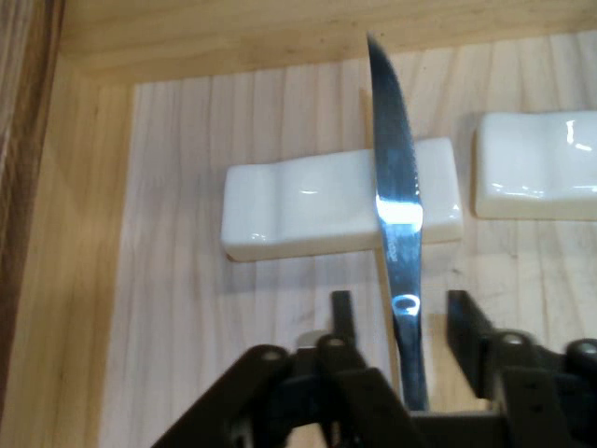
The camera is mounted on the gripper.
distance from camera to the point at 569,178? 8.7 inches.
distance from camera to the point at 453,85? 10.4 inches.
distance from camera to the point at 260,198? 9.9 inches.
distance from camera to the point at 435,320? 9.3 inches.
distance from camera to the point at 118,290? 10.8 inches.
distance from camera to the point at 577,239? 9.1 inches.
